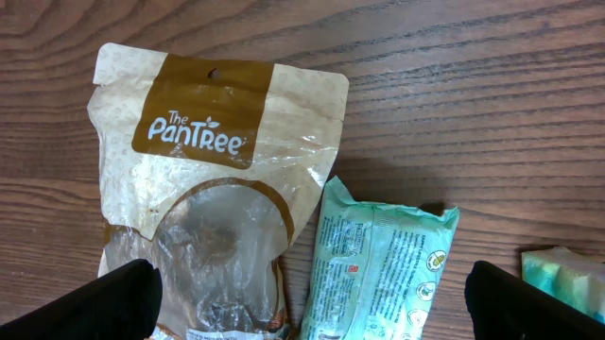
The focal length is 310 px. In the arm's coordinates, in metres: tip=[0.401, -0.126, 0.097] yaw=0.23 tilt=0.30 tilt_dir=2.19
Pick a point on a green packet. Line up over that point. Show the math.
Green packet: pixel (383, 242)
Spot straight below the gripper: (319, 203)
Gap right in the image ~ 0.036 m
Gap up in the image ~ -0.018 m
Image right, in the arm's axes = (cos(yaw), sin(yaw)) = (cos(0.23), sin(0.23)) = (0.974, 0.228)
Image up, in the arm's axes = (-sin(yaw), cos(yaw)) = (-0.228, 0.974)
Move = gap right * image right + gap up * image up = 0.036 * (0.974, 0.228) + (-0.018) * (-0.228, 0.974) = (0.039, -0.009) m
Goal = tip + move = (0.401, -0.126) + (0.039, -0.009) = (0.440, -0.135) m
Length of the move = sqrt(0.039**2 + (-0.009)**2) = 0.040 m
Already lined up (within 0.02 m)? 0.040 >= 0.02, so no
